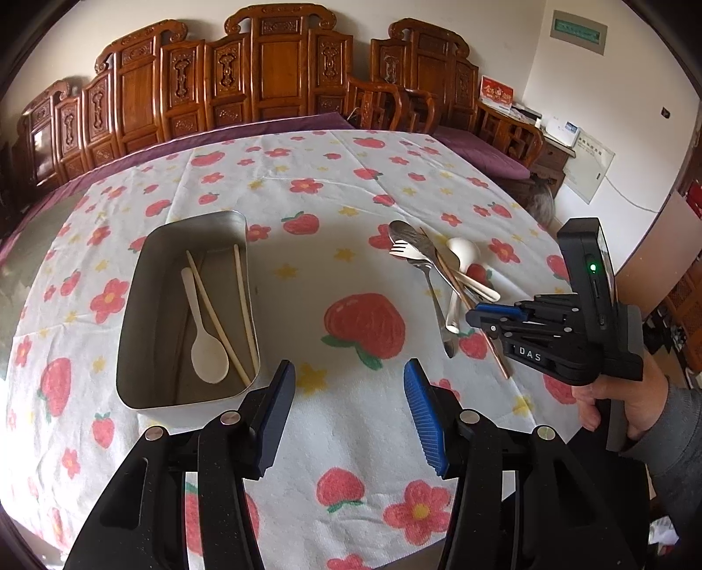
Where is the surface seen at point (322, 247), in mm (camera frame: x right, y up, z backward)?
(-34, 62, -323)

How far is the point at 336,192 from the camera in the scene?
407 millimetres

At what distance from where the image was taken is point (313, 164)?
0.469 meters

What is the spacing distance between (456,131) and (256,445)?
1.586 meters

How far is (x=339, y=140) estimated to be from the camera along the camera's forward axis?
56.7cm

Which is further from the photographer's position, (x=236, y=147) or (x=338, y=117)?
(x=338, y=117)

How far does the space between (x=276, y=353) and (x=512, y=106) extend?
2021mm

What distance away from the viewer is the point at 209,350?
0.211m

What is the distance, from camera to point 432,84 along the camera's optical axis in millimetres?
1092

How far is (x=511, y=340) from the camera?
0.183 metres

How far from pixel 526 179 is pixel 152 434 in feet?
4.740

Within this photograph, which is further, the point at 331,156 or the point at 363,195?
the point at 331,156

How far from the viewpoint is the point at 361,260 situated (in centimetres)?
31.5

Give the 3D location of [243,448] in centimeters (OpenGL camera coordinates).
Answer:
(-3.2, -4.5, -6.7)

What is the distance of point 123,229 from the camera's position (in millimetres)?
316

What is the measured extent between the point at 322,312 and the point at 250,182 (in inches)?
11.60

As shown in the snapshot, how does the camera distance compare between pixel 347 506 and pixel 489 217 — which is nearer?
pixel 347 506
